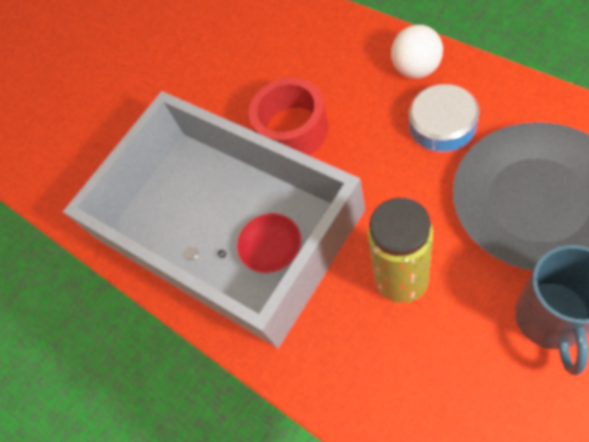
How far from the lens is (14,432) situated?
1626 mm

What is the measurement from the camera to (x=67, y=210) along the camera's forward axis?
2.188ft

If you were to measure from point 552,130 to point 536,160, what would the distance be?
0.132 feet

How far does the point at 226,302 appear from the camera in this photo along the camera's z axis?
0.57 m

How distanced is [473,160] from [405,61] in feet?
0.52

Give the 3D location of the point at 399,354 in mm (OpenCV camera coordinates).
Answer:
(115, 146, 587)

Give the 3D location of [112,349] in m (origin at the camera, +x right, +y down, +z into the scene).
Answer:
(-0.564, 0.400, 1.687)

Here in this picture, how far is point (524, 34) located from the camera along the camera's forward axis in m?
1.94

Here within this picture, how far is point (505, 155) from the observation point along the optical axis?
26.08 inches

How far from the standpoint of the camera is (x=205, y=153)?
75.8 cm

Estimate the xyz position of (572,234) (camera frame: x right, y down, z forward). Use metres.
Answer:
(0.313, 0.015, 0.607)

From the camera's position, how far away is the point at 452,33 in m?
2.00

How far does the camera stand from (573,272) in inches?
21.53

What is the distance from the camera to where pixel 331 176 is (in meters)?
0.62

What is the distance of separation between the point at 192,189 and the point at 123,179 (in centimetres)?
8.9
